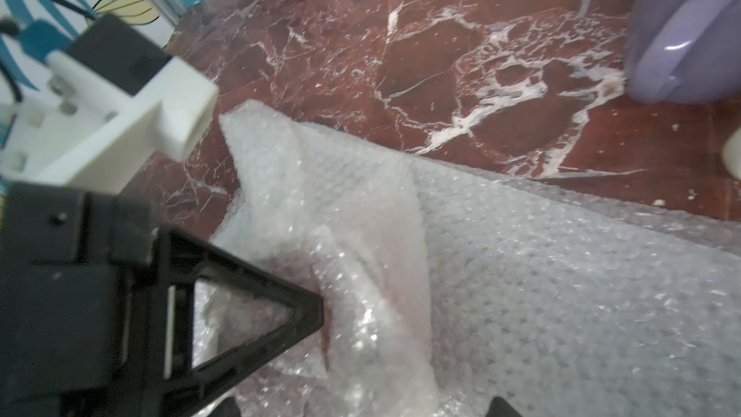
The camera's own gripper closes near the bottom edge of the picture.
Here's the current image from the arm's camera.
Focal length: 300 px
- forward distance from the gripper tips along the tool axis to the handle at 653,81: 10.8 centimeters.
- L/R of the handle at 653,81 w.r.t. gripper: Right.
